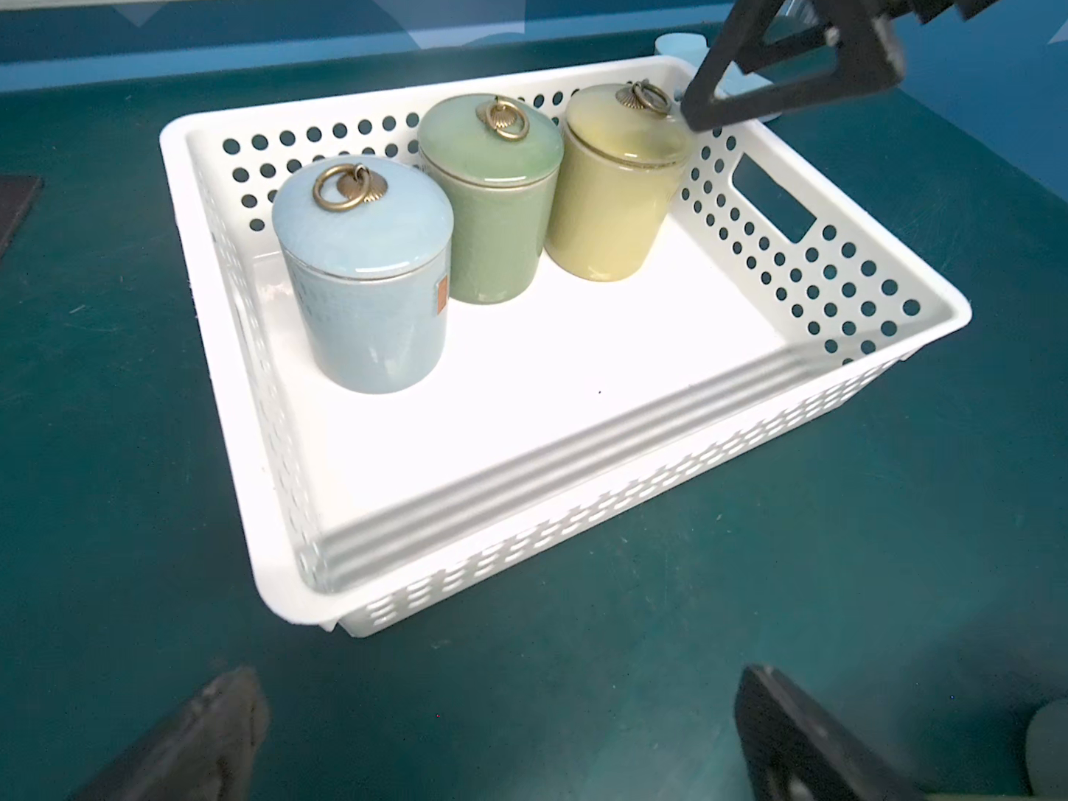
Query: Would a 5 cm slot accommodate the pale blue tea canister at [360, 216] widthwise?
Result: no
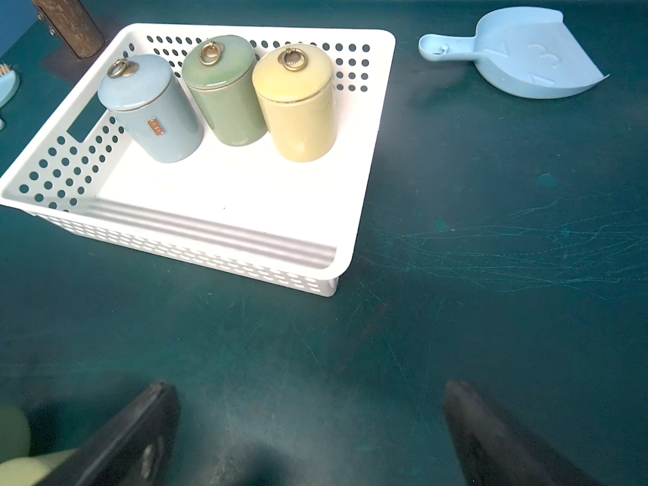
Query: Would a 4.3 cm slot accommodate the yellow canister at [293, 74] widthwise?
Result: no
